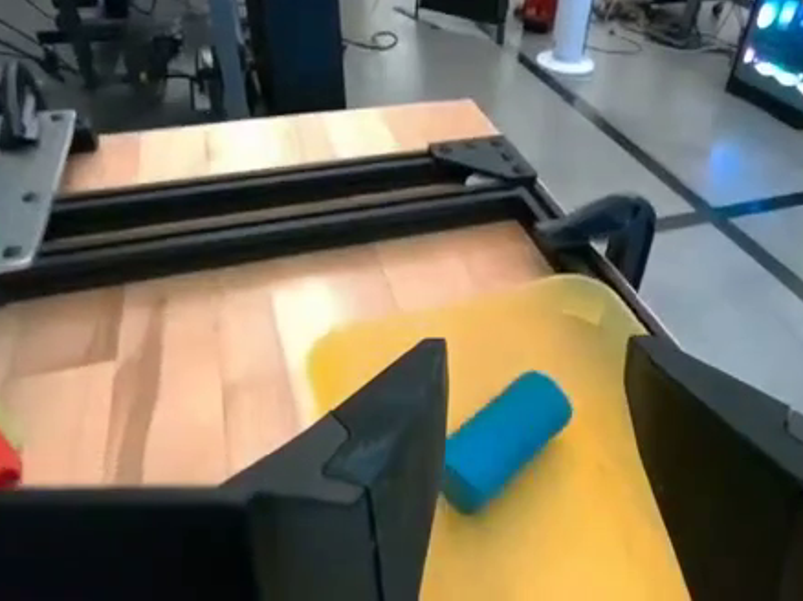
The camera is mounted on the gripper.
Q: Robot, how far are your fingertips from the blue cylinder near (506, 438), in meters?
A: 0.137 m
